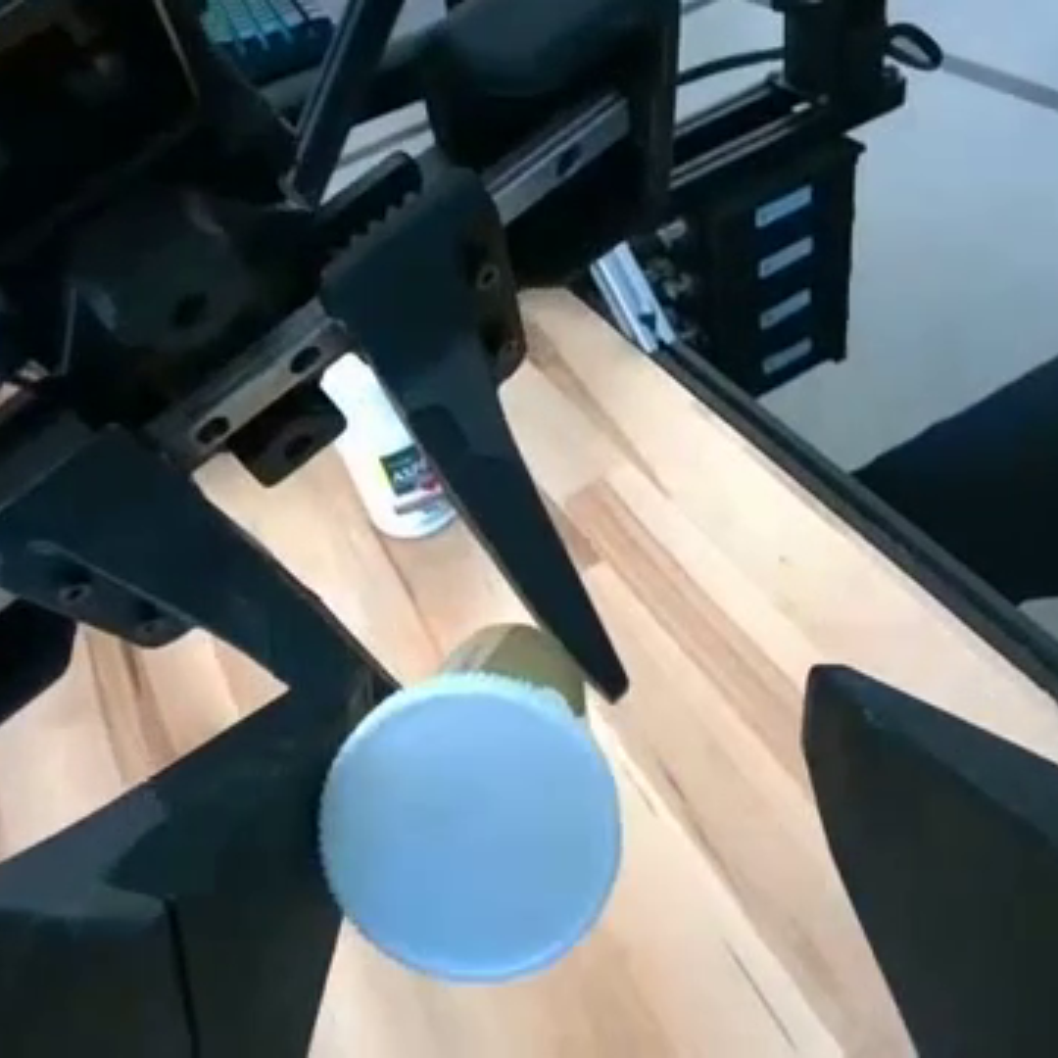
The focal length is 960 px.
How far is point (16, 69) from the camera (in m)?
0.112
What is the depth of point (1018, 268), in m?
1.785
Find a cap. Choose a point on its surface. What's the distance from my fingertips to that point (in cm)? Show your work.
Where the fingertips would meet: at (593, 704), depth ≈ 11.0 cm
Cap: at (471, 824), depth ≈ 8.1 cm
Ahead = object depth - fingertip depth = 8.1 - 11.0 = -2.9 cm
Right of the fingertips ≈ -1.3 cm
Down from the fingertips ≈ 0.5 cm
Total distance = √(ahead² + right² + down²) = √((-2.9)² + (-1.3)² + 0.5²) = 3.2 cm
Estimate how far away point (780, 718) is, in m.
0.367
